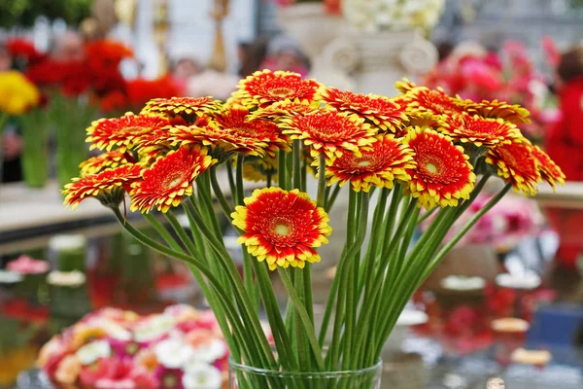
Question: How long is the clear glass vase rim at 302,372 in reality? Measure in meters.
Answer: 0.15m

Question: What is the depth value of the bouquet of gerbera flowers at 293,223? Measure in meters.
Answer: 1.29m

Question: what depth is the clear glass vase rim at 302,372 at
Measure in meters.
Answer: 1.32m

